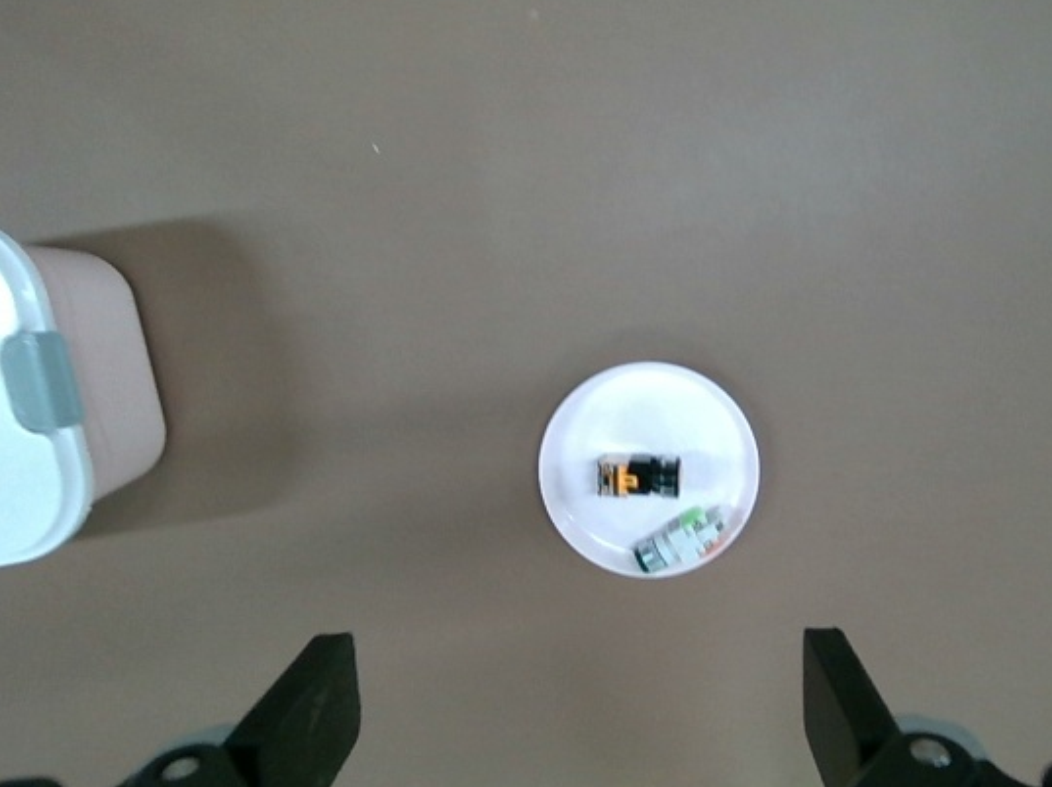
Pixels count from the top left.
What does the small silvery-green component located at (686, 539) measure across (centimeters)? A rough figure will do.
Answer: 4 cm
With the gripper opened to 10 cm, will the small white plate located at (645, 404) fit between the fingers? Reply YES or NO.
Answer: NO
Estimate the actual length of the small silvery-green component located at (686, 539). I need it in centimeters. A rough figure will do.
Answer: 8 cm
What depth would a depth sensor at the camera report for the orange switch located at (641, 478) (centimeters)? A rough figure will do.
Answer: 61 cm
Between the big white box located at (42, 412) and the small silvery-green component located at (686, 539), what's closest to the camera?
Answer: The big white box
